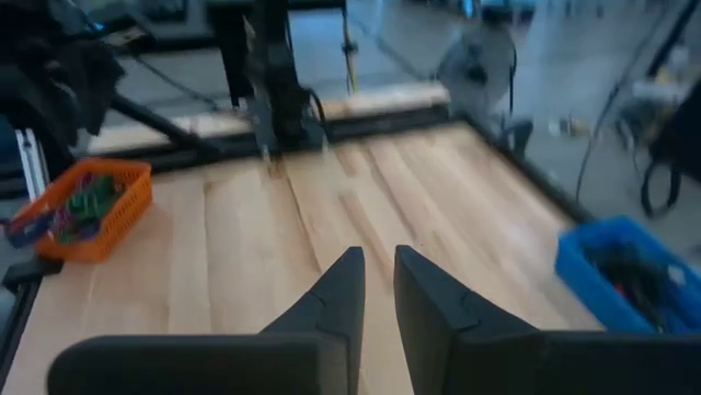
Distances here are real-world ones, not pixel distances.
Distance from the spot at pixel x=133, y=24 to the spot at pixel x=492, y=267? roughly 0.49 metres
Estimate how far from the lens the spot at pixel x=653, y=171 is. roughly 1.95 metres
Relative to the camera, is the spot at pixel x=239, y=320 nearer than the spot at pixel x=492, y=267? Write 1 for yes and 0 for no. 1
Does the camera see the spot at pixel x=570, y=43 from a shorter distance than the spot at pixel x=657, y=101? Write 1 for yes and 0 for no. 0
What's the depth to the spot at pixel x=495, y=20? roughly 4.13 metres
